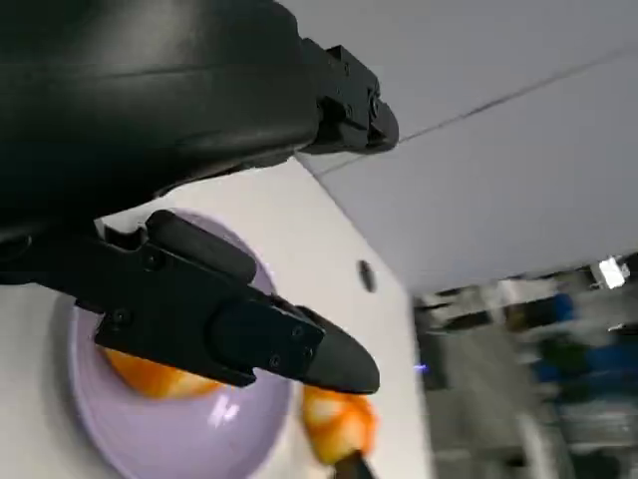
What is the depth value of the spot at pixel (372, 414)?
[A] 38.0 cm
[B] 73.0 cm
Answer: A
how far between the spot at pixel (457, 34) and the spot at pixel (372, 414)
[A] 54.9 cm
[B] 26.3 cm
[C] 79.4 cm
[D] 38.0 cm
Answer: D
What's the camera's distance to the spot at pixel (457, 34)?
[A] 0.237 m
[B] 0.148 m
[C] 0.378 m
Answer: C
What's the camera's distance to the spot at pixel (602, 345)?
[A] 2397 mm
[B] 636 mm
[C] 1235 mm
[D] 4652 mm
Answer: A
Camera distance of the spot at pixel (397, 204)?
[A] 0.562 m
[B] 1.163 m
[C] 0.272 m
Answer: A
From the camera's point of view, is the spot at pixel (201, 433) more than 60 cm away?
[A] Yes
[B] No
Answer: B
